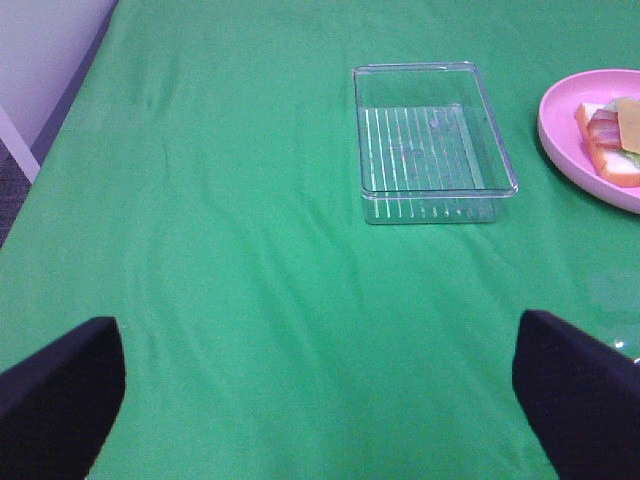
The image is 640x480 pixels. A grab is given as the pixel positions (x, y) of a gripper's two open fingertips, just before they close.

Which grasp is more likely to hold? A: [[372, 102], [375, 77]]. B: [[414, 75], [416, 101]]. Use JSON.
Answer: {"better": "B", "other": "off_balance"}

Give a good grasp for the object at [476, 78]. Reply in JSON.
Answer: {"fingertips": [[455, 132], [510, 132]]}

